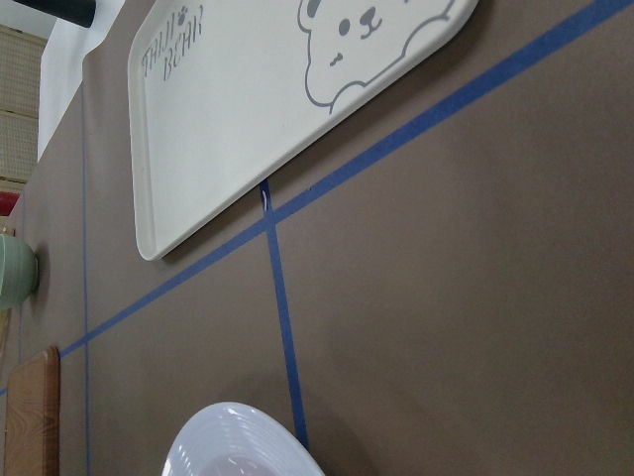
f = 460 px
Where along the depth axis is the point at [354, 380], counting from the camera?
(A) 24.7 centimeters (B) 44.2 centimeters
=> A
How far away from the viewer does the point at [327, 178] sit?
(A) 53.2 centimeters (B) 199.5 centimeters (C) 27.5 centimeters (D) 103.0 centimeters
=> C
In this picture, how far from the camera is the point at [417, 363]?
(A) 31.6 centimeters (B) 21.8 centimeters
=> B
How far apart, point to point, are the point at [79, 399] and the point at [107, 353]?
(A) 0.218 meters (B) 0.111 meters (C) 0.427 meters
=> B
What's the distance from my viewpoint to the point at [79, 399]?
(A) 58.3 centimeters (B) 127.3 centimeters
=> A
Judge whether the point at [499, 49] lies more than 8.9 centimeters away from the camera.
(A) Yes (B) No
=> A
